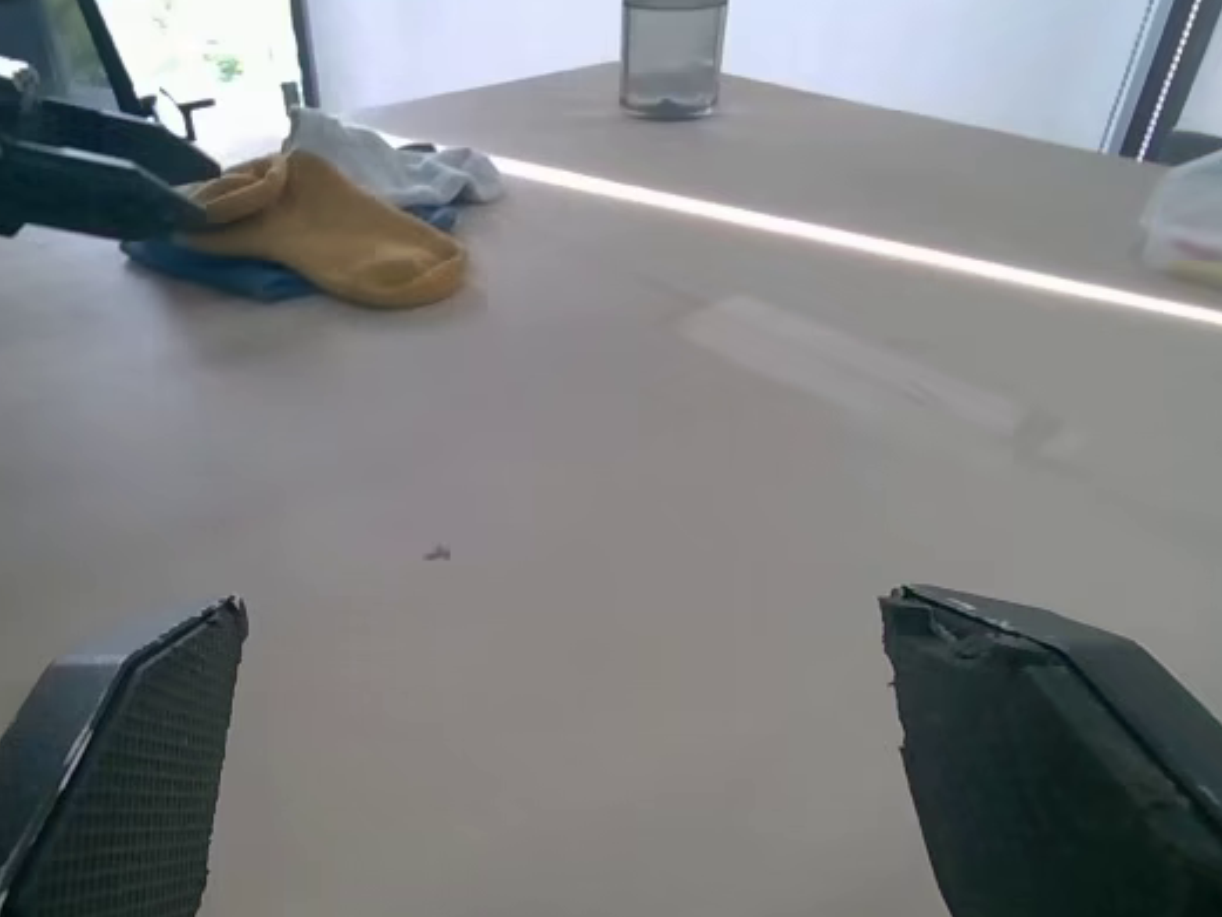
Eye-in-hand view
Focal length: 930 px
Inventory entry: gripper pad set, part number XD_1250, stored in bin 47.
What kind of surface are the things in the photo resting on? A plain, light greyish tabletop
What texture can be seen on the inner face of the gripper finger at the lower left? A fine grid of small ridges
Sanity check: how long is the sock at (324,221) really? Approx. 151 millimetres.
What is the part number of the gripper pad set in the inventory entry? The part number is XD_1250.
How far off is the sock at (324,221) from whoever took this picture? Approx. 506 millimetres.
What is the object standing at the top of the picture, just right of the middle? It is a clear, see-through container, like a glass or jar.
